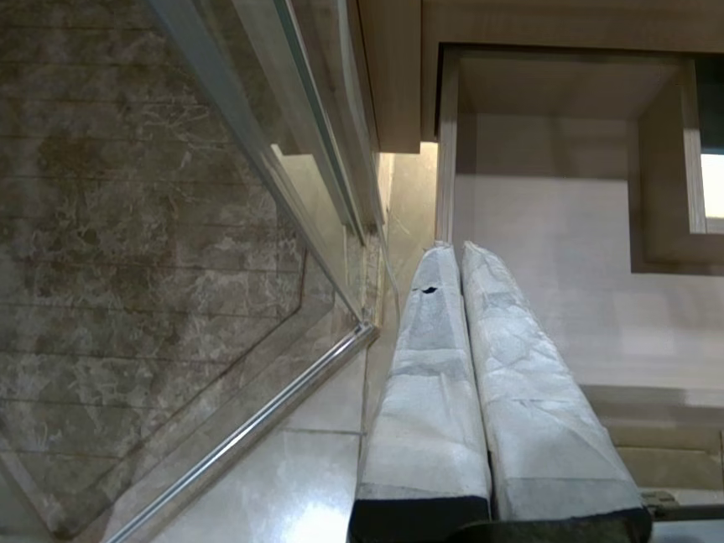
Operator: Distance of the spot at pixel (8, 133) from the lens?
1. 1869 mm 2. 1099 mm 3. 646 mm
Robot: 2.
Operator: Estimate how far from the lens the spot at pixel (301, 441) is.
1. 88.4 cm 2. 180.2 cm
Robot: 1.
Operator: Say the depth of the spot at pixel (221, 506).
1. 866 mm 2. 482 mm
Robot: 1.
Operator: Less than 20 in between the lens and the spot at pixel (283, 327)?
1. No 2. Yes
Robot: 1.
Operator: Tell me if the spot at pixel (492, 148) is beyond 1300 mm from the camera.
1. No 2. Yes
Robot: 1.
